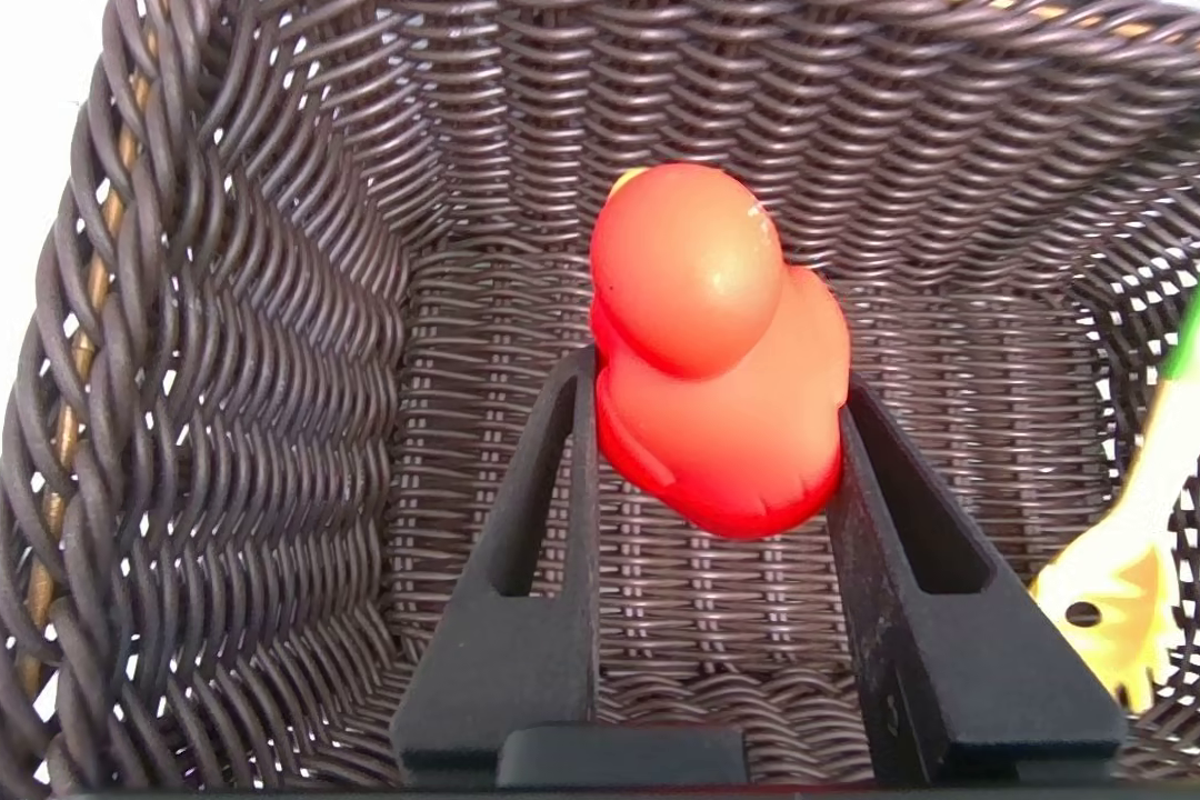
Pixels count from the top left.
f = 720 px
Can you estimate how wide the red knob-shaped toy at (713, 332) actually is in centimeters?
3.7
